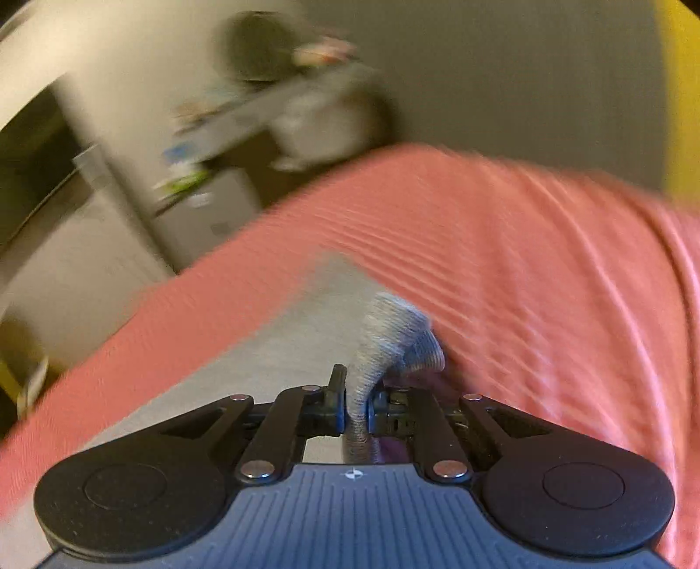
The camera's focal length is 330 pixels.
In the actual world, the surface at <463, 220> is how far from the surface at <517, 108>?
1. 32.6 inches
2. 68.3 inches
1
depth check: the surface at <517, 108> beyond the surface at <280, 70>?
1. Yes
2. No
2
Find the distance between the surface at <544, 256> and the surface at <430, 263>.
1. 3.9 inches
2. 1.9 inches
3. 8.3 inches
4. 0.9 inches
1
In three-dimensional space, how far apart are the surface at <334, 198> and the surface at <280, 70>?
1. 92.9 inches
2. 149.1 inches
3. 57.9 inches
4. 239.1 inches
3
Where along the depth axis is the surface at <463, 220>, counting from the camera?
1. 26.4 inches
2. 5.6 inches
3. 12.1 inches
3
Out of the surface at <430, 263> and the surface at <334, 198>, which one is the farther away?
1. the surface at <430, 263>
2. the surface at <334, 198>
2
